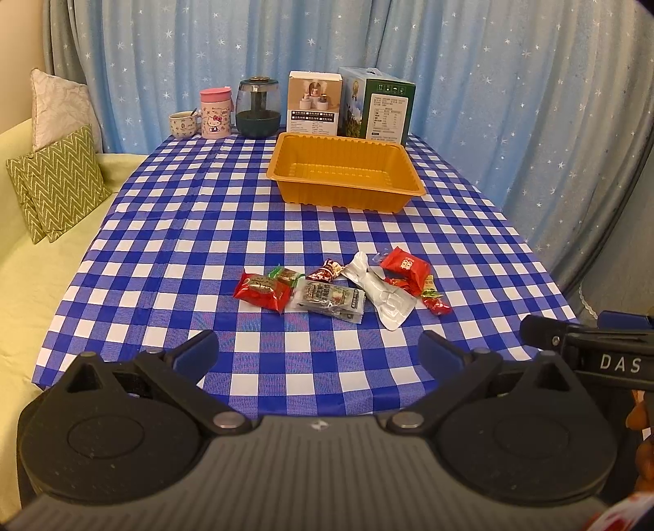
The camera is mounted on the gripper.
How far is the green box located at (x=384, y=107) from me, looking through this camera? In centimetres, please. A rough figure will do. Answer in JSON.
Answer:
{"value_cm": 64}
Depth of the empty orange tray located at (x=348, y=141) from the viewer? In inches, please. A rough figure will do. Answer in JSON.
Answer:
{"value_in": 25}
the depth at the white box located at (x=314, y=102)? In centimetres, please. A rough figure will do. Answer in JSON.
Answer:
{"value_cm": 70}
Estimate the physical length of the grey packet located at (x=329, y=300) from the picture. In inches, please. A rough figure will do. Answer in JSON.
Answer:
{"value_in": 3}
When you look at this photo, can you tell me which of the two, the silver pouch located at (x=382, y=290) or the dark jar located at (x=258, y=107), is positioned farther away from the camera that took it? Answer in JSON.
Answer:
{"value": "dark jar"}
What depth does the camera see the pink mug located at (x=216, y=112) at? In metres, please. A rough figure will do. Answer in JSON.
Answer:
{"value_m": 0.73}
